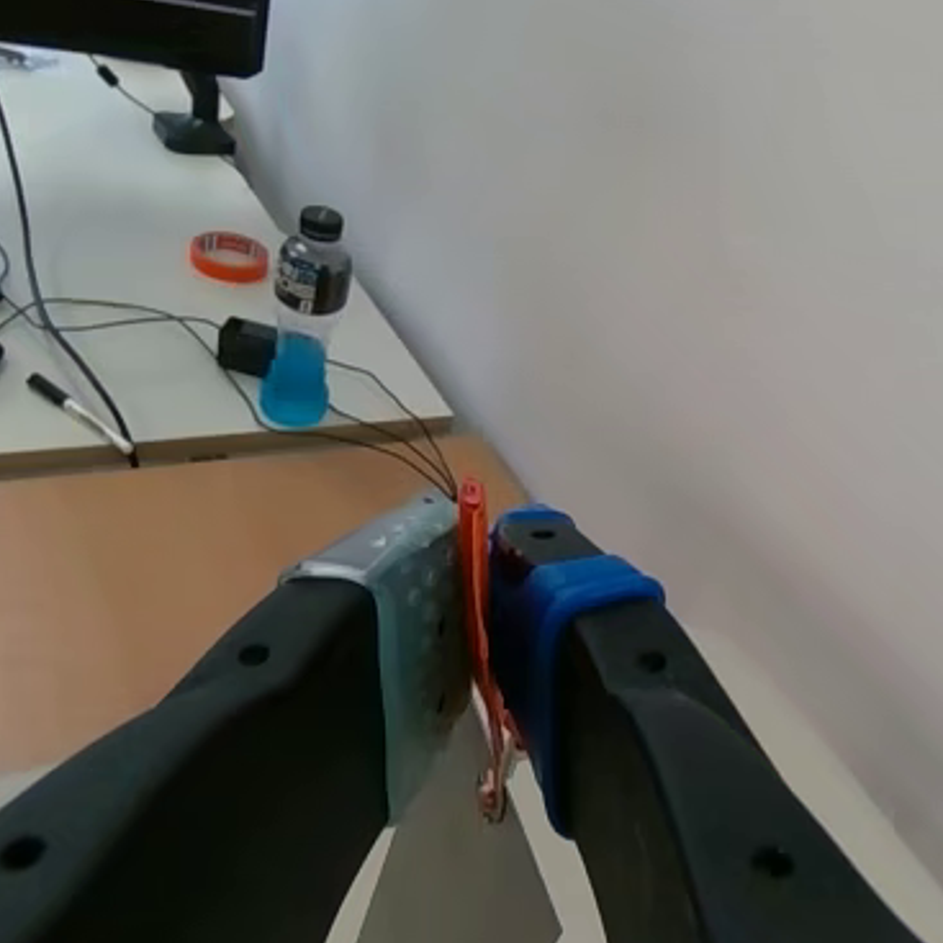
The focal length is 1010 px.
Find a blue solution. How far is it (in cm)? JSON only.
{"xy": [294, 396], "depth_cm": 103.7}
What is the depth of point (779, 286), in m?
0.76
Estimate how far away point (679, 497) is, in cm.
88.6
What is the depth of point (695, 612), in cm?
89.3
